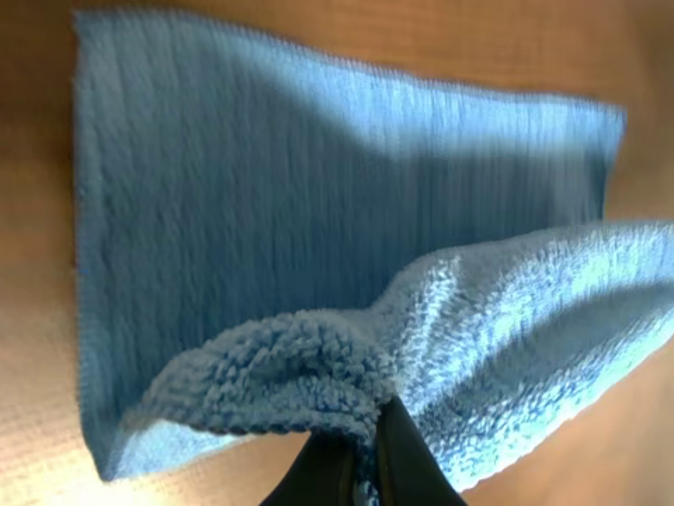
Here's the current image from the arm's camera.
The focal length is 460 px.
**What's the camera depth reading for pixel [55, 234]?
[A] 37.2 centimeters
[B] 14.7 centimeters
[C] 23.4 centimeters
[D] 59.2 centimeters**
B

**How far off is pixel [155, 93] from pixel [55, 234]?
[A] 5.6 centimeters
[B] 22.9 centimeters
[C] 2.8 centimeters
[D] 11.3 centimeters**
A

**Which is the closer of the two, pixel [607, 142] or pixel [146, 107]?
[A] pixel [607, 142]
[B] pixel [146, 107]**
B

